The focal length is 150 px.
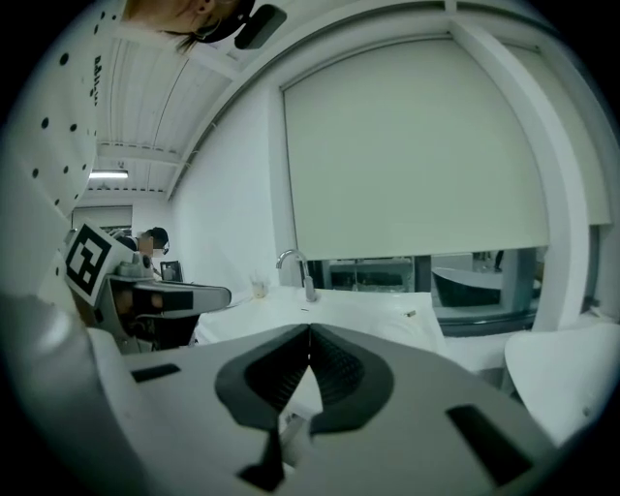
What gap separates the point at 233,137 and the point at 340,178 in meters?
1.05

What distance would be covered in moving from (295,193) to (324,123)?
19.88 inches

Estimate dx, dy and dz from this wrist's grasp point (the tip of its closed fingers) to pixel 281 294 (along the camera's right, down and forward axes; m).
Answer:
(-0.155, 0.194, 0.658)

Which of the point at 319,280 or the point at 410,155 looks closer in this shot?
the point at 410,155

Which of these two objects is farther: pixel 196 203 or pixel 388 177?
pixel 196 203

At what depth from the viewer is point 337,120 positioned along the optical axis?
72.9cm

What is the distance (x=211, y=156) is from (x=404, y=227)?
177.9cm

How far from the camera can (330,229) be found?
0.85 metres

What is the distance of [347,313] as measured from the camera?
540 mm

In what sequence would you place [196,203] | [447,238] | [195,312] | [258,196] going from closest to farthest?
[195,312] < [447,238] < [258,196] < [196,203]

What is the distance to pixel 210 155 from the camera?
1177 millimetres

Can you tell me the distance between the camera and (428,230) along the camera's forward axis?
2.027 feet

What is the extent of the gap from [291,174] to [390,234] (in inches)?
28.95

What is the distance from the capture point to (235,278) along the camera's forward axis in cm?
104.8

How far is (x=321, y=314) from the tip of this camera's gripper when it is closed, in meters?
0.50

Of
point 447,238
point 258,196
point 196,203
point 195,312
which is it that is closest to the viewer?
point 195,312

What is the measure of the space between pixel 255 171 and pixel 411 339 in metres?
1.18

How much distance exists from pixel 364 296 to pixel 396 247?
31.4 cm

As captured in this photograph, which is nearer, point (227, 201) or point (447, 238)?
point (447, 238)

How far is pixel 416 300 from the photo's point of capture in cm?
49.2

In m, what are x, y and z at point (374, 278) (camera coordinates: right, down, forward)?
(0.477, 0.219, 1.042)

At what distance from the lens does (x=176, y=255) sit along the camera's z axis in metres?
1.73

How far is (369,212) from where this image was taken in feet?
2.43

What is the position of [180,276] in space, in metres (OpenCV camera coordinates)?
(-1.928, 0.399, 1.717)

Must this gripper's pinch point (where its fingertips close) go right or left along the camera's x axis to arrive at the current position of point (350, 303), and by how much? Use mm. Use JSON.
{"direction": "right", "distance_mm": 174}

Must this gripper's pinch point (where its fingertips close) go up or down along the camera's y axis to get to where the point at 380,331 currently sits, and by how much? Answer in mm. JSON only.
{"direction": "down", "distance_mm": 207}

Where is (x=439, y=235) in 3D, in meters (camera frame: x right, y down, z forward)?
(0.641, -0.069, 0.592)
